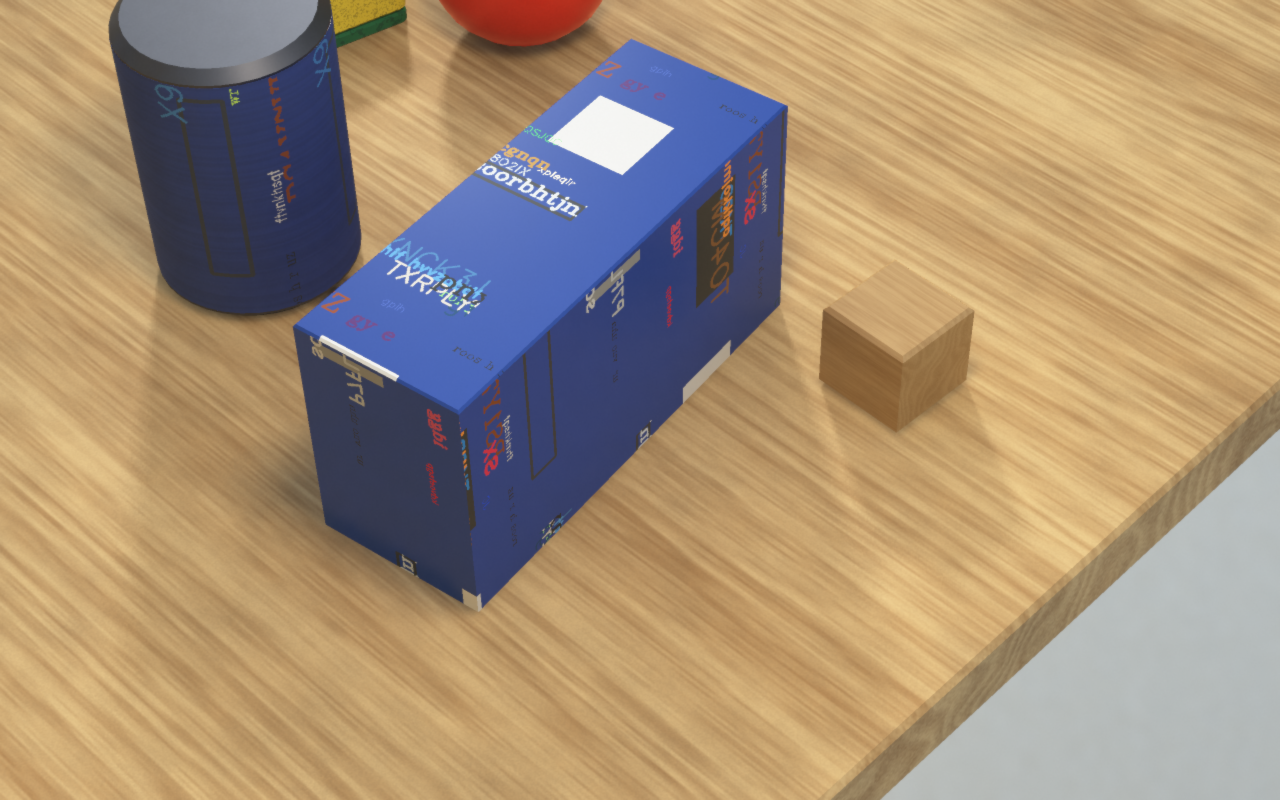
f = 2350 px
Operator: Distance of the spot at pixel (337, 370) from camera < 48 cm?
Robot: No.
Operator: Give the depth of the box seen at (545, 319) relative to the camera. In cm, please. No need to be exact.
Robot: Roughly 70 cm from the viewpoint.
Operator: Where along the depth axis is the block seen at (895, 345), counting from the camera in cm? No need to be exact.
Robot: Roughly 77 cm.
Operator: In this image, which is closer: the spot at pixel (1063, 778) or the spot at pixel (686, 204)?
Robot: The closer one is the spot at pixel (686, 204).
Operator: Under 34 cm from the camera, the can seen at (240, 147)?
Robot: No.
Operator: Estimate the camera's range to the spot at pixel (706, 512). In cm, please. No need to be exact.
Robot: Roughly 77 cm from the viewpoint.
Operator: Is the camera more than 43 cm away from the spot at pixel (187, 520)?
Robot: Yes.
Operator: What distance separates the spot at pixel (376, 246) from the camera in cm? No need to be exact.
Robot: It's about 86 cm away.
